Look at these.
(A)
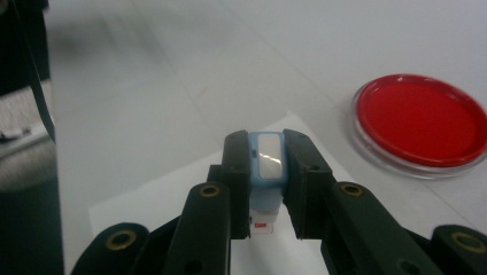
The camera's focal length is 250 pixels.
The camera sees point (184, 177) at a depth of 16.2 cm.
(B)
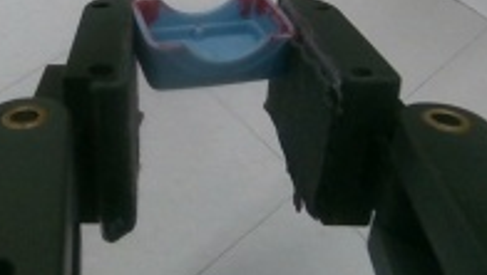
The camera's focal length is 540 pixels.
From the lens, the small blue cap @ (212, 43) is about 8.2 cm away.
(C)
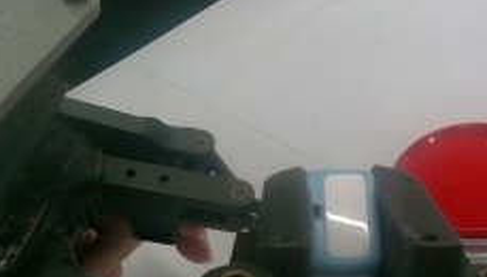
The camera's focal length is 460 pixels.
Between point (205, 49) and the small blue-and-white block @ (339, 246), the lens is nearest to the small blue-and-white block @ (339, 246).
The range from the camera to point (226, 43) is 45.8 cm.
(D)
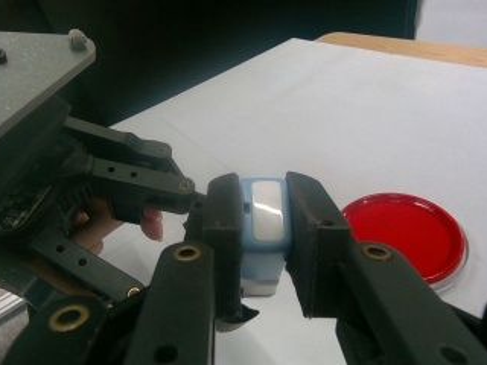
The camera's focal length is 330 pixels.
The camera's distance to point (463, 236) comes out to 20.0 cm.
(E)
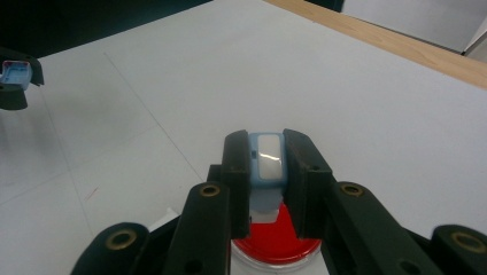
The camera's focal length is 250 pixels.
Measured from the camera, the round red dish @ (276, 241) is 16.4 cm away.
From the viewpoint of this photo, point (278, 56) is 33.5 cm away.
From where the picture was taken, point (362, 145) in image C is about 28.0 cm away.
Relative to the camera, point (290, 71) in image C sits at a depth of 37.9 cm.
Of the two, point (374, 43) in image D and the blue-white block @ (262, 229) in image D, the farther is point (374, 43) in image D.
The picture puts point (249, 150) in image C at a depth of 31.8 cm.
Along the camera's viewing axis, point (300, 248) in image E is 15.9 cm out.
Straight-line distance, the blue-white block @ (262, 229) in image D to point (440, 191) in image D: 21.7 cm.
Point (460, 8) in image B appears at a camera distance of 21.2 cm.
